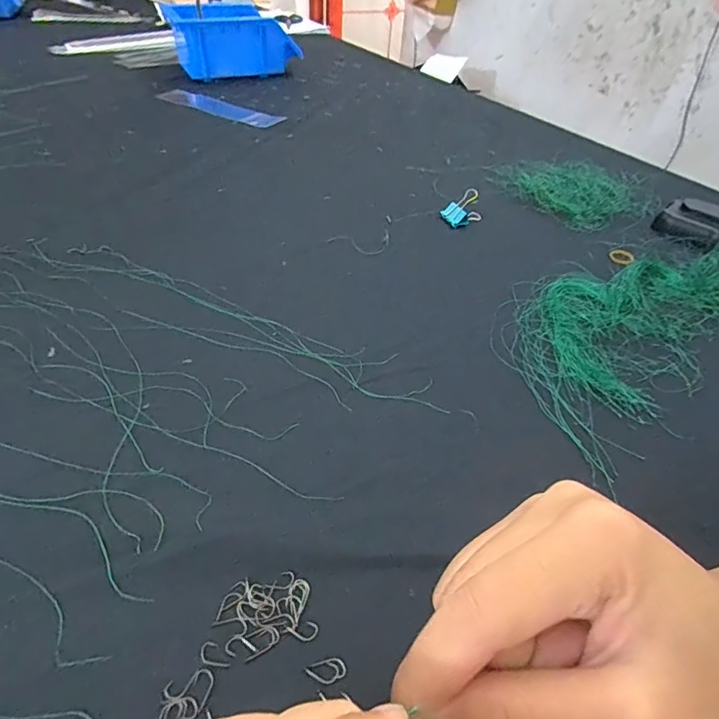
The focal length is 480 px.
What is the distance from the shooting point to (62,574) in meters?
0.212

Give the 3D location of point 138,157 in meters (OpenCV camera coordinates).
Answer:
(-0.234, -0.214, 0.513)

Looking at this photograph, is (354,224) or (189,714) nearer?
(189,714)

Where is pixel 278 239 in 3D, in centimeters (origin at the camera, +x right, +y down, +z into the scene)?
(-6.9, -10.3, 41.3)

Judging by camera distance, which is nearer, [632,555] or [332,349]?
[632,555]

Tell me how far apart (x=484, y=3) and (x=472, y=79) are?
196 millimetres

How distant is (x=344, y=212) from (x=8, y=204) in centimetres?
30.4

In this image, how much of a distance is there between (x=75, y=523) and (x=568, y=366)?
29.7 cm

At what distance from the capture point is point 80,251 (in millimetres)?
388

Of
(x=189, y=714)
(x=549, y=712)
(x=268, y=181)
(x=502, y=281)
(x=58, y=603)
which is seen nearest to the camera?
(x=549, y=712)

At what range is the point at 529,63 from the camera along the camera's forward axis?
1325mm

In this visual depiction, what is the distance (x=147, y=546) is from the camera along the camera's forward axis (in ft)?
0.723

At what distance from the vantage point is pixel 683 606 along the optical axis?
0.397ft

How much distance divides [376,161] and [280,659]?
0.481 meters

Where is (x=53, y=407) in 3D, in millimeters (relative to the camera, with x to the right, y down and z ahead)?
(-176, 28, 278)

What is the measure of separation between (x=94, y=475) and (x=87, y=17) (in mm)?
1051

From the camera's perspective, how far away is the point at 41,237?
399mm

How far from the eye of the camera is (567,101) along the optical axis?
1.260 meters

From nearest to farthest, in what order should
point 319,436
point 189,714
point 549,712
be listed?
point 549,712 < point 189,714 < point 319,436

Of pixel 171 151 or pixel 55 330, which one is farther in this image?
pixel 171 151

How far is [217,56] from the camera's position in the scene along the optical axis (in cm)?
69.5

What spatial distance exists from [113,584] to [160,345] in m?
0.156

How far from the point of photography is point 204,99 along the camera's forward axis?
647 millimetres
